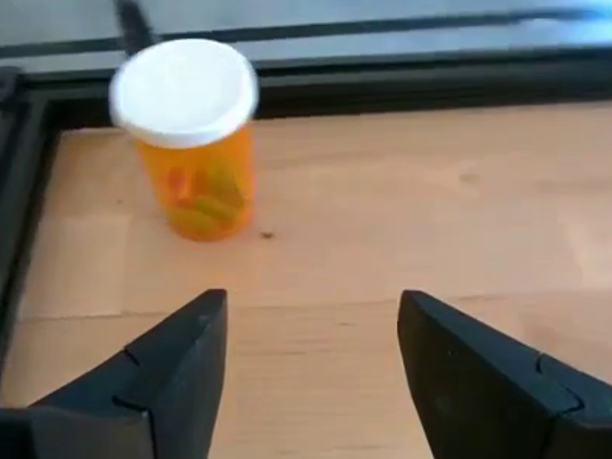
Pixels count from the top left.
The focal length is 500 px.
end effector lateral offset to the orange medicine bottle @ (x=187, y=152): left by 3.5 cm
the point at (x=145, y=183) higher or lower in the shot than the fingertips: higher
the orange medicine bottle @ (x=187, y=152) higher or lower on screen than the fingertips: higher
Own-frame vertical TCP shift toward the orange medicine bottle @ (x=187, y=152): up
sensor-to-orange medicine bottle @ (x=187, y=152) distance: 15.6 cm
